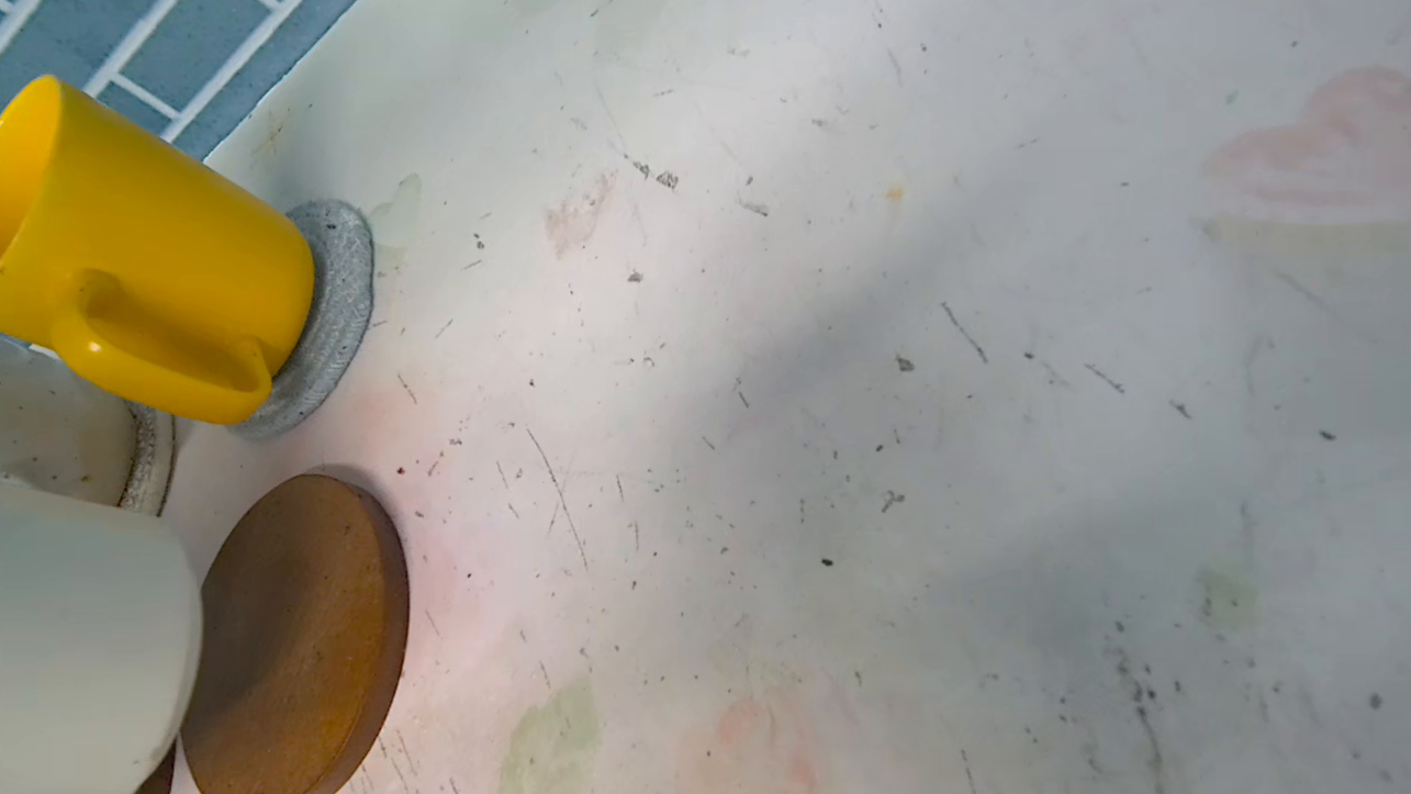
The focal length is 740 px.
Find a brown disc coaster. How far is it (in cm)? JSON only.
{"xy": [310, 577], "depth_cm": 26.0}
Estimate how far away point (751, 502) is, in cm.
19.5
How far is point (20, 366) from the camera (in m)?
0.318
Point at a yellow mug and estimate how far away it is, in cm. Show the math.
Position in the image: (104, 252)
Edge pixels: (74, 370), (183, 154)
Apparent size = √((183 - 74)² + (370 - 154)²) = 242 px
Real size ≈ 8.3 cm
Depth = focal length × real size / apparent size = 740 × 8.3 / 242 = 25.4 cm
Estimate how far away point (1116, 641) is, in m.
0.148
